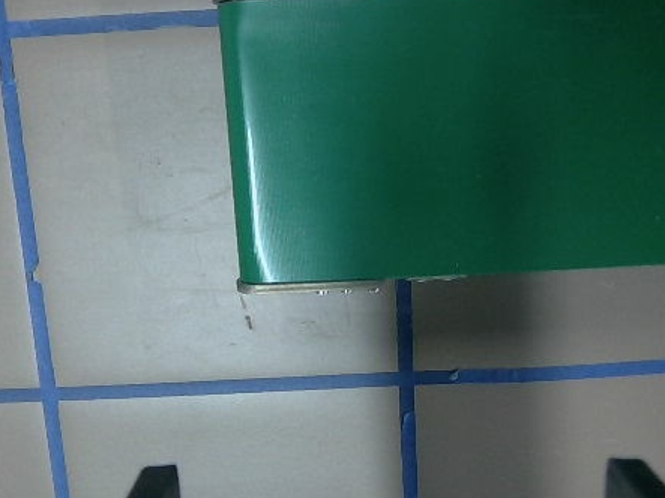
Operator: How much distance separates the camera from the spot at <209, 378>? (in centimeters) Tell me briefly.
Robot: It's roughly 46.8 centimeters from the lens.
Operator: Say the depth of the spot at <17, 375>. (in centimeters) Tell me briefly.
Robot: Roughly 47.0 centimeters from the viewpoint.
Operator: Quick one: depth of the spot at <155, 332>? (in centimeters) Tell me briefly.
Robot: About 46.2 centimeters from the camera.
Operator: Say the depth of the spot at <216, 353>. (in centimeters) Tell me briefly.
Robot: 46.4 centimeters from the camera.
